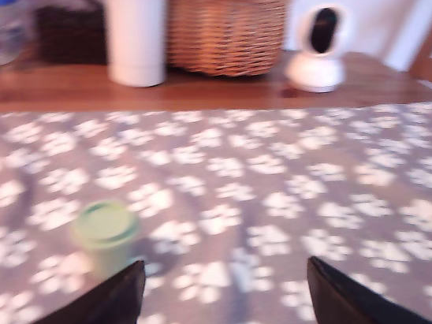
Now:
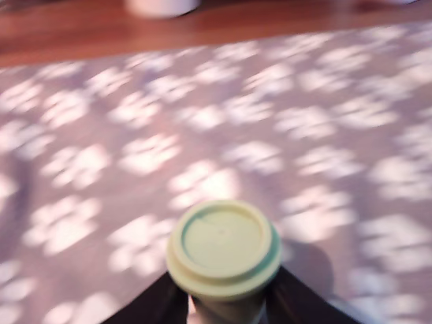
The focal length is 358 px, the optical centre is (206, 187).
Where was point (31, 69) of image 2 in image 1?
[34, 115]
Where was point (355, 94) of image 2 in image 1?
[263, 153]
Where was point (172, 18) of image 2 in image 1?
[144, 87]
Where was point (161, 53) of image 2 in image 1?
[132, 112]
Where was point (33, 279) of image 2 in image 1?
[34, 241]
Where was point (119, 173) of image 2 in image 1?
[94, 187]
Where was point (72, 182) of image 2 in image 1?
[62, 190]
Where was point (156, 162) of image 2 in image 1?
[121, 182]
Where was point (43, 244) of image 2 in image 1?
[40, 224]
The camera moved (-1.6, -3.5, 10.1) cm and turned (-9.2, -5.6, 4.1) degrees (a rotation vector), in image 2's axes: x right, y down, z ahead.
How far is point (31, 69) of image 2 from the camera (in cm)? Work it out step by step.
Same point in image 1: (34, 115)
Lens distortion: small
Without the rotation = (34, 115) rotated by (9.2, 5.6, -4.1) degrees = (62, 69)
Disparity in x = 62 - 31 = 31 px
Pixels from centre = 62 - 206 = -144 px
Depth = (focal length * move right - pixels from centre * move ahead) / disparity = (358 * (-1.6) - (-144) * 10.1) / 31 = (-572.8 - (-1454.4)) / 31 = 881.6 / 31 = 28.4 cm
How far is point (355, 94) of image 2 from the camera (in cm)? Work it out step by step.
Same point in image 1: (263, 153)
Lens distortion: small
Without the rotation = (263, 153) rotated by (9.2, 5.6, -4.1) degrees = (297, 87)
Disparity in x = 297 - 355 = -58 px
Pixels from centre = 297 - 206 = 91 px
Depth = (focal length * move right - pixels from centre * move ahead) / disparity = (358 * (-1.6) - 91 * 10.1) / (-58) = (-572.8 - 919.1) / (-58) = -1491.9 / (-58) = 25.7 cm
